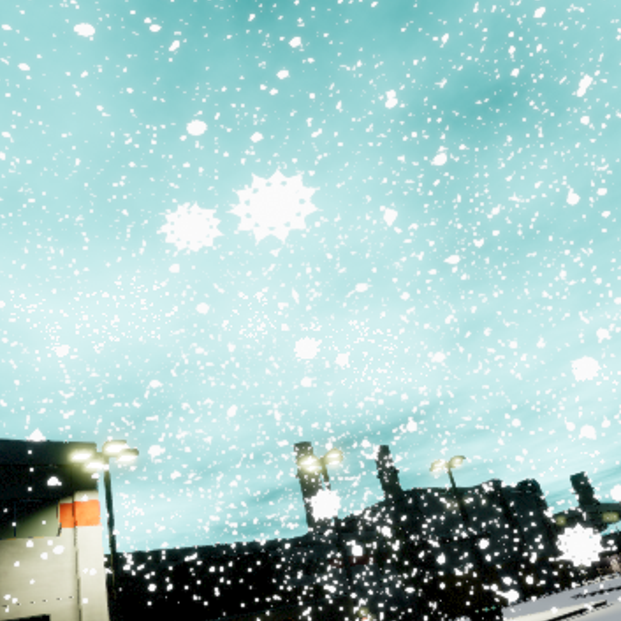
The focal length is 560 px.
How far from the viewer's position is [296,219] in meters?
1.15

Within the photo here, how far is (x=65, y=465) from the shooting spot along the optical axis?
2140 cm

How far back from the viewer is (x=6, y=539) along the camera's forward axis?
18.9 meters

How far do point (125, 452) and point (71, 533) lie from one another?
11.9 feet

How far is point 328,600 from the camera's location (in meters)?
33.3

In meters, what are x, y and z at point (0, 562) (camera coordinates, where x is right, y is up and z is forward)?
(-10.76, -8.79, 18.25)

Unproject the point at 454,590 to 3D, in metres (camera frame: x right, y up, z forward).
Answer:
(17.43, -34.12, 63.51)

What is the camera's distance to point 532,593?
72.7 m

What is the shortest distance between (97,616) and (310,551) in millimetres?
33301

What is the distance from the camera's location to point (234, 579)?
34.9m

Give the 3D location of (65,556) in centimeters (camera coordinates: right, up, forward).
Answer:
(-911, -923, 1959)

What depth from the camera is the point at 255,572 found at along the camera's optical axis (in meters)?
36.1

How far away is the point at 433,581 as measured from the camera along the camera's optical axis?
62.7 metres

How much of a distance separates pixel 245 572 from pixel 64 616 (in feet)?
62.6

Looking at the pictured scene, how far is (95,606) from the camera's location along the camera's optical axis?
19.0m
